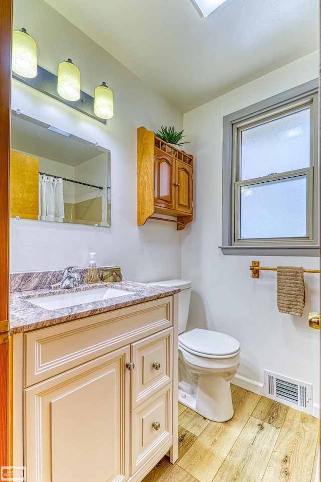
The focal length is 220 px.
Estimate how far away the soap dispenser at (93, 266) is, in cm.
135.3
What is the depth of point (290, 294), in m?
1.53
